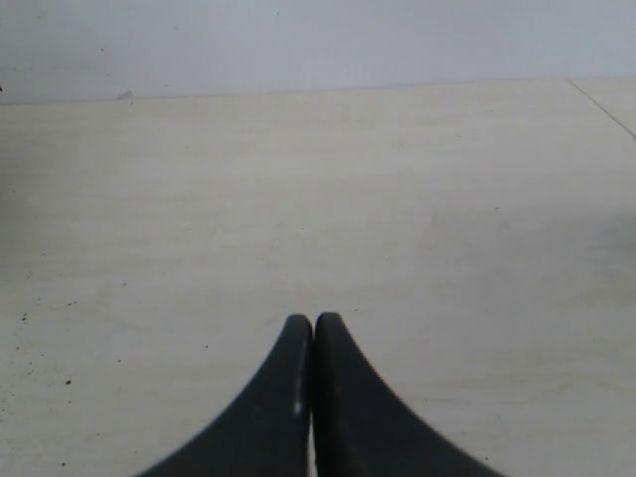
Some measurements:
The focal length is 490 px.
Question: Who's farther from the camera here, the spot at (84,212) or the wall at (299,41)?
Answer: the wall at (299,41)

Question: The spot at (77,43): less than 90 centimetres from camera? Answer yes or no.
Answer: yes

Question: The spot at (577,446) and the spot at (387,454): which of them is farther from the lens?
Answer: the spot at (577,446)

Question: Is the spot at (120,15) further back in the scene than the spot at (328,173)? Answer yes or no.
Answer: yes

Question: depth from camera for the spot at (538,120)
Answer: ~61.5 centimetres

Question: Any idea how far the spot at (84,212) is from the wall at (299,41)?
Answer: ~34.5 centimetres

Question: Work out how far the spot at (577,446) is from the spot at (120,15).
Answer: ~63.8 centimetres

